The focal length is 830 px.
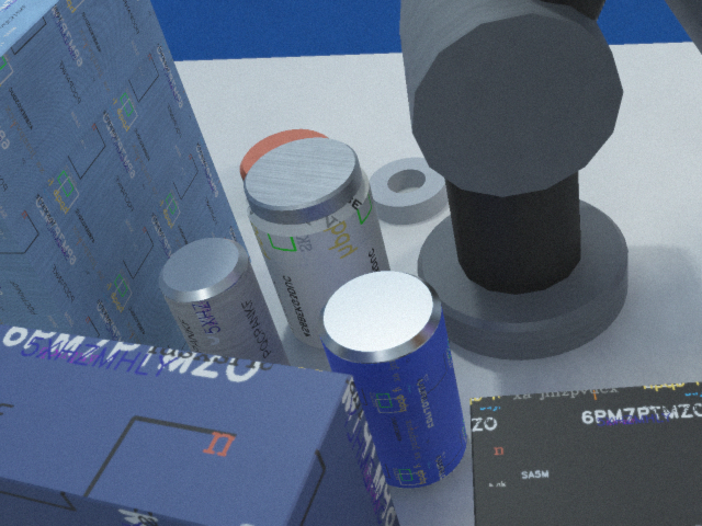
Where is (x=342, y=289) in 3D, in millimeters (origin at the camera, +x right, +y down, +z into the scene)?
(-4, 15, 452)

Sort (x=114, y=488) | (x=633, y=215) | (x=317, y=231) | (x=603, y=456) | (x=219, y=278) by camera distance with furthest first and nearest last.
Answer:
(x=633, y=215), (x=317, y=231), (x=219, y=278), (x=603, y=456), (x=114, y=488)

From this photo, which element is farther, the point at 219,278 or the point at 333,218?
the point at 333,218

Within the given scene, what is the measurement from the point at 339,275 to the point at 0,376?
0.256m

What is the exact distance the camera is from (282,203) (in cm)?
50.7

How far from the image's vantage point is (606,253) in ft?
1.817

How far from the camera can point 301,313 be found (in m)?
0.566

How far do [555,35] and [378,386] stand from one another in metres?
0.194

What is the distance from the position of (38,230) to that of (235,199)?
1.061 ft

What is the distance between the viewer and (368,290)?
0.447 m

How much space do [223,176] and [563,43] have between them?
43.9 centimetres

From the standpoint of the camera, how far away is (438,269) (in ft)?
1.892

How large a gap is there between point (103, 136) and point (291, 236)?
0.410 feet

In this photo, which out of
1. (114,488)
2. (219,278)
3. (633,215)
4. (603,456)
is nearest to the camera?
(114,488)

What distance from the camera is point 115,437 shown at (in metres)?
0.282

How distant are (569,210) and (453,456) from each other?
0.545ft

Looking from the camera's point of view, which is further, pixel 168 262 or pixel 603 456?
pixel 168 262

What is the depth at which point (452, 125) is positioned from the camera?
1.431 feet

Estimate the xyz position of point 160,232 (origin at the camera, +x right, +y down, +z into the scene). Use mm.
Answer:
(-125, -20, 548)

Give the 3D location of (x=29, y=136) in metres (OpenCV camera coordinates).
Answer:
(-0.165, -0.065, 0.427)

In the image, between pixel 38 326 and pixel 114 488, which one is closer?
pixel 114 488

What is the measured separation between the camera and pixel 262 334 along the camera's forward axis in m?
0.496

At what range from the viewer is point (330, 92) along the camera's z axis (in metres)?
0.857
